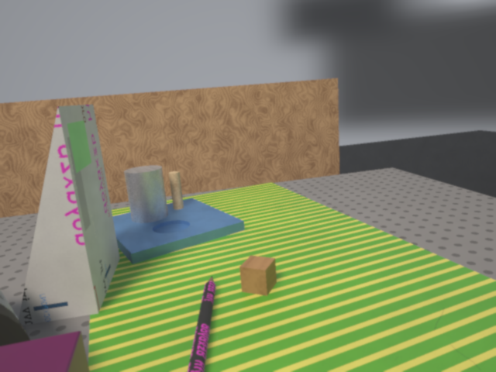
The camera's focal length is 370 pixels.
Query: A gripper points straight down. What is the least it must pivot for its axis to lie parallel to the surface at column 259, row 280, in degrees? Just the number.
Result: 0
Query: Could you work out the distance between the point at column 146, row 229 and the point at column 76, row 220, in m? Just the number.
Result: 0.141
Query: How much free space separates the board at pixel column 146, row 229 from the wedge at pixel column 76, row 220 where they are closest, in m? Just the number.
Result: 0.005
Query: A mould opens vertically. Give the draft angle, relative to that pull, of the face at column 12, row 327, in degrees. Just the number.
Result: 0
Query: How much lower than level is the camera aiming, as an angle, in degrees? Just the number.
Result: 14
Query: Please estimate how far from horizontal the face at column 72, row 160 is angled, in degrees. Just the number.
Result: 89
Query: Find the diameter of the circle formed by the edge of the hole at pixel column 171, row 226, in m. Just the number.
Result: 0.037
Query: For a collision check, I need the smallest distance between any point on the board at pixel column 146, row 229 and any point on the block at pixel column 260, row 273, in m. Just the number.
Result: 0.090
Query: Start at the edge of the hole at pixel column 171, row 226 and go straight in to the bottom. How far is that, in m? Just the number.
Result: 0.004
